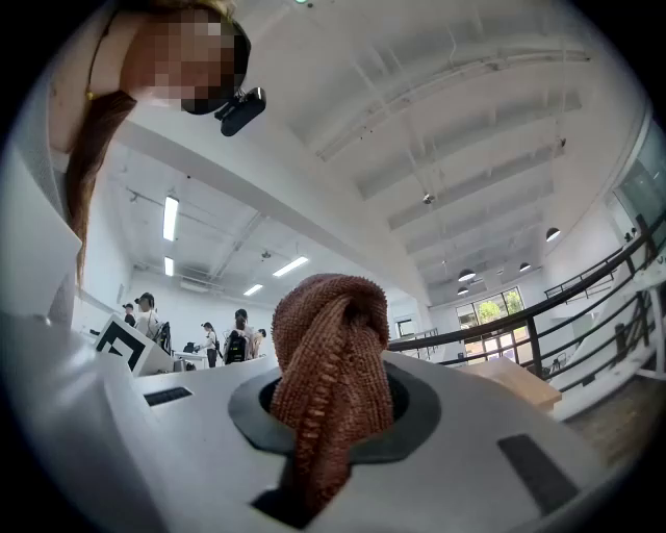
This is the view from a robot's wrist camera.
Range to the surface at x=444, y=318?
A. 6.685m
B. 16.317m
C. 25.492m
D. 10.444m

A.

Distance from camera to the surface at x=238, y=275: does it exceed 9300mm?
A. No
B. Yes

A.

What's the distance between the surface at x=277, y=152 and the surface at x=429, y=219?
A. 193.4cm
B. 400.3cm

B.

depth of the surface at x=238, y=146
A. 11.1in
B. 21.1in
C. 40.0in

C.

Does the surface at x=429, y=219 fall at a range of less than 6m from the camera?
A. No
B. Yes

B.

